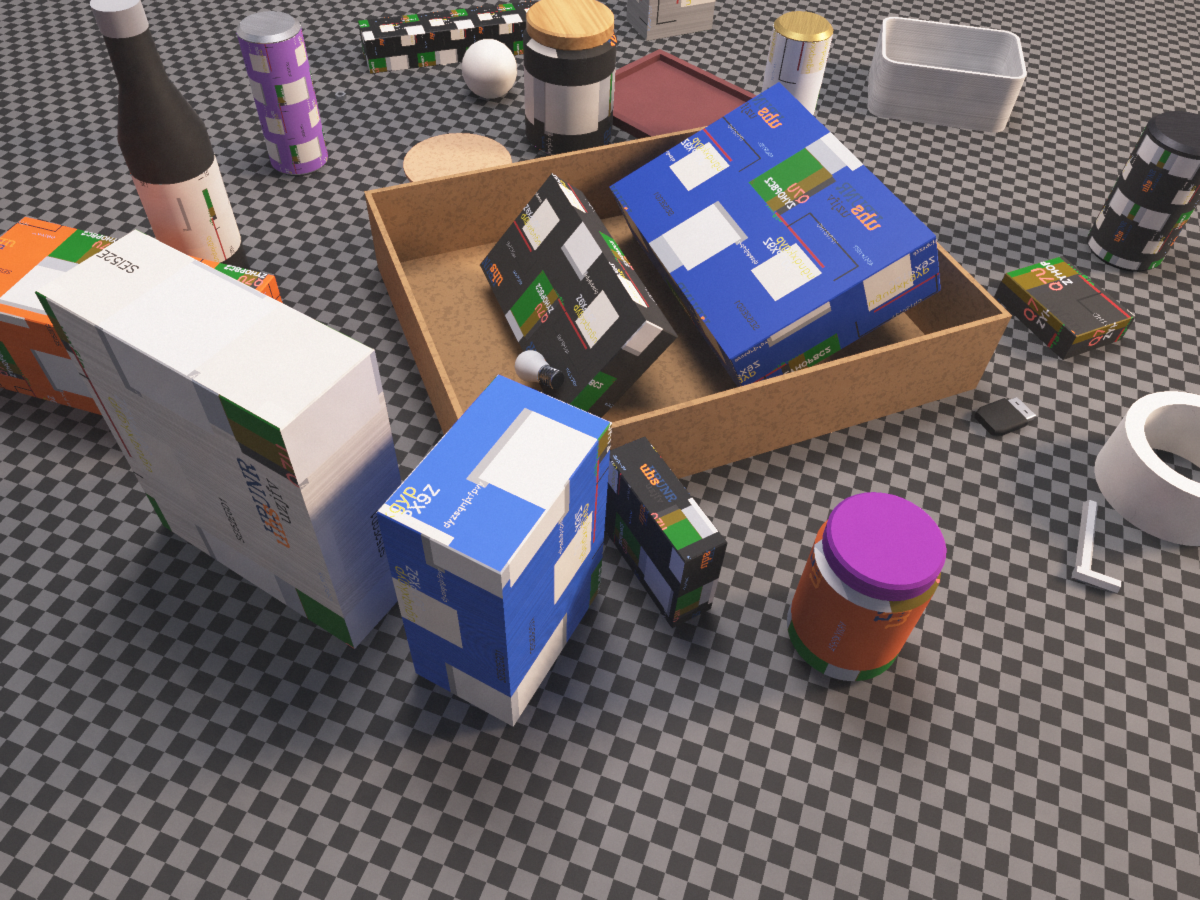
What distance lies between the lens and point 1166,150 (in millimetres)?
744

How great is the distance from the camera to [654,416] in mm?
589

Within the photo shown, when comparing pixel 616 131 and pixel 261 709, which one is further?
pixel 616 131

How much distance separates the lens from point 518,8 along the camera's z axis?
1029mm

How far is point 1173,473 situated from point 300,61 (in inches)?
29.56

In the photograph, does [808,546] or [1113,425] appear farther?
[1113,425]

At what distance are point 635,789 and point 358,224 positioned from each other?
1.820ft

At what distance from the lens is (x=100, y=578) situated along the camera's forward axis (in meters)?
0.583

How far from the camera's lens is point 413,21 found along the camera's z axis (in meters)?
1.000

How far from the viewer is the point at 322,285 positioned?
77.2 centimetres

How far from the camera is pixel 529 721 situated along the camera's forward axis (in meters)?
0.532

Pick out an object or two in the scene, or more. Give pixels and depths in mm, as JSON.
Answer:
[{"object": "bottle", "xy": [166, 144], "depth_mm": 643}, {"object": "ball", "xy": [489, 68], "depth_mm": 932}]

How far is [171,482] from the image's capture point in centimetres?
53.9

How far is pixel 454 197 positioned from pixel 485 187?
0.089 feet

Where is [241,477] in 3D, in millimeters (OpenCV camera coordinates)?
(-182, 14, 470)

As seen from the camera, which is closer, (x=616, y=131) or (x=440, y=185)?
(x=440, y=185)

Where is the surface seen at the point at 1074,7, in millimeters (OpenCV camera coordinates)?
(602, -561, 1173)

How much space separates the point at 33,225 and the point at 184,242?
0.331 feet
